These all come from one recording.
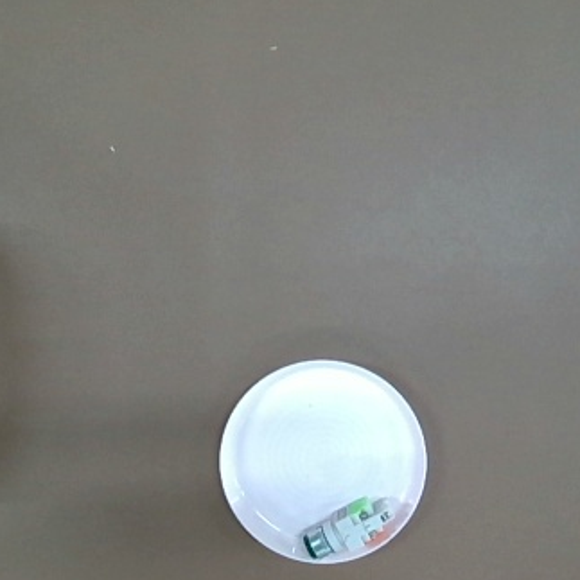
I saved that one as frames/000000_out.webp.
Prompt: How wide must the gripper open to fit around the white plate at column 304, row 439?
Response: ~18.5 centimeters

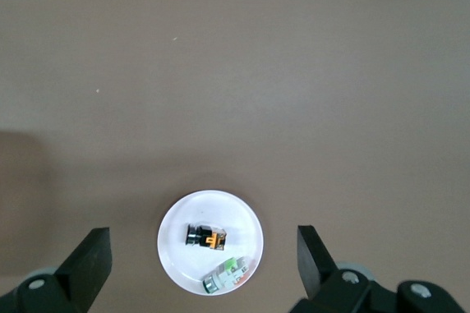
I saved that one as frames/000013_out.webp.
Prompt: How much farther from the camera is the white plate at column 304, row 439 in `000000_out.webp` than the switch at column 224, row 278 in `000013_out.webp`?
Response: 9.6 centimeters

